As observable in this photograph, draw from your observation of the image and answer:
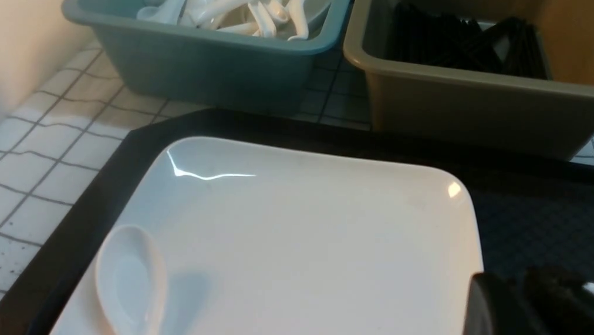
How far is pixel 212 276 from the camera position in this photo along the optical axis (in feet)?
1.165

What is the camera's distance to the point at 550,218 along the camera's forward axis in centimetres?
39.9

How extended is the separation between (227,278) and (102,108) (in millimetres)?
229

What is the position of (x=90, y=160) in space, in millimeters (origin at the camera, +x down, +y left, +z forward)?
(-6, 169, 447)

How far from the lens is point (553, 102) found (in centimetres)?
38.2

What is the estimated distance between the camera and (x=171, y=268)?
358 mm

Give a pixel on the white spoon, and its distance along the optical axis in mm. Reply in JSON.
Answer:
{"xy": [130, 286], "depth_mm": 342}

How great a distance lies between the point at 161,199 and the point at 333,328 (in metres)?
0.156

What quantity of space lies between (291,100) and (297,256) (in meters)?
0.161

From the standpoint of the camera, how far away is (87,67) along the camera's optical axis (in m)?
0.534

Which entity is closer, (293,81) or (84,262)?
(84,262)

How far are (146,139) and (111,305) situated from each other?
0.143 metres

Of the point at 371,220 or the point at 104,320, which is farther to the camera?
the point at 371,220

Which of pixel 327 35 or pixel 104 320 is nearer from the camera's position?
pixel 104 320

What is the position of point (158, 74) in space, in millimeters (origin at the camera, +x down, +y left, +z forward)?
(-82, 121, 475)

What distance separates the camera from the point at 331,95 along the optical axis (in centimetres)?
51.7

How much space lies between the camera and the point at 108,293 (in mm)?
333

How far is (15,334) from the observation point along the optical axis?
0.300 meters
